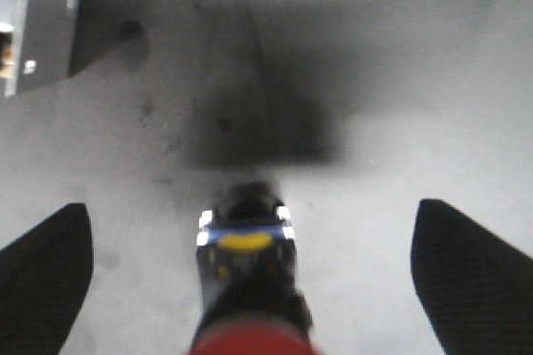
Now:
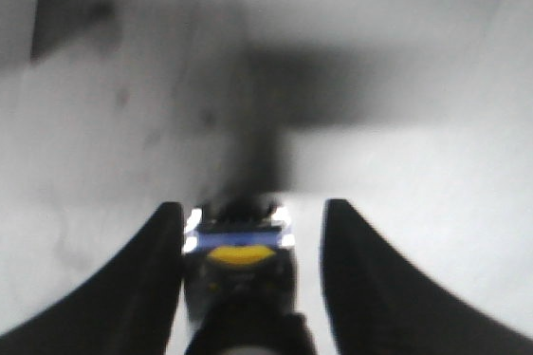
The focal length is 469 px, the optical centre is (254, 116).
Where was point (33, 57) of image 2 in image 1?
[71, 70]
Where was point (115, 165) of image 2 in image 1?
[140, 168]
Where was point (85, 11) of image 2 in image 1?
[116, 29]
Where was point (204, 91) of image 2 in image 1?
[221, 100]
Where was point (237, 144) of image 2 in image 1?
[252, 149]
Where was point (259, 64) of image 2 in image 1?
[271, 75]
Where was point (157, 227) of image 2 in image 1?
on the gripper
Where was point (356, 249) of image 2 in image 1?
on the gripper
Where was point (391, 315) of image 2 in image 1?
on the gripper
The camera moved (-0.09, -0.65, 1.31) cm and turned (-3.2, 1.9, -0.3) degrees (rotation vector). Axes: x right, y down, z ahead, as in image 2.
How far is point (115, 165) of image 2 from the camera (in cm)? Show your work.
Same point in image 1: (140, 168)
Lens distortion: small
With the camera's turn undone = (140, 168) rotated by (3.2, -1.9, 0.3) degrees = (124, 141)
Disparity in y = 141 - 165 = -24 px
Pixels from centre = 141 - 116 = 25 px
Depth = (focal length * move down - pixels from centre * move ahead) / disparity = (469 * (-0.65) - 25 * 1.31) / (-24) = (-304.85 - 32.75) / (-24) = -337.6 / (-24) = 14.1 cm
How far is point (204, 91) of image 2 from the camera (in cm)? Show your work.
Same point in image 1: (221, 100)
Lens distortion: small
With the camera's turn undone = (221, 100) rotated by (3.2, -1.9, 0.3) degrees = (205, 73)
Disparity in y = 73 - 91 = -18 px
Pixels from centre = 73 - 116 = -43 px
Depth = (focal length * move down - pixels from centre * move ahead) / disparity = (469 * (-0.65) - (-43) * 1.31) / (-18) = (-304.85 - (-56.33)) / (-18) = -248.52 / (-18) = 13.8 cm
